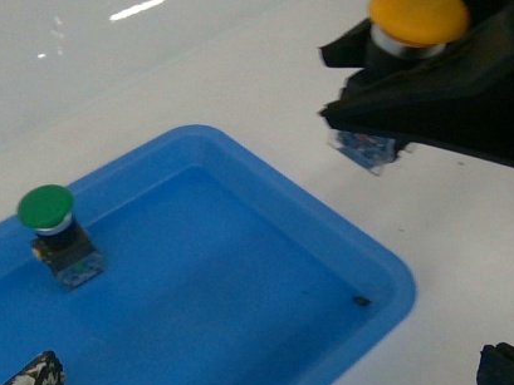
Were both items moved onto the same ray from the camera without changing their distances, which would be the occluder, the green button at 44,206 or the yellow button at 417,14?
The yellow button
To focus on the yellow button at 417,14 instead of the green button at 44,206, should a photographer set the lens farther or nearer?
Nearer
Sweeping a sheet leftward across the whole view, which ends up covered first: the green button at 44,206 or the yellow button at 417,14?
The yellow button
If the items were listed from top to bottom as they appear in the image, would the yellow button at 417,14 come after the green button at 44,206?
No
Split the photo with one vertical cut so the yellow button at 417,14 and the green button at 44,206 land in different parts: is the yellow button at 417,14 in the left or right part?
Right
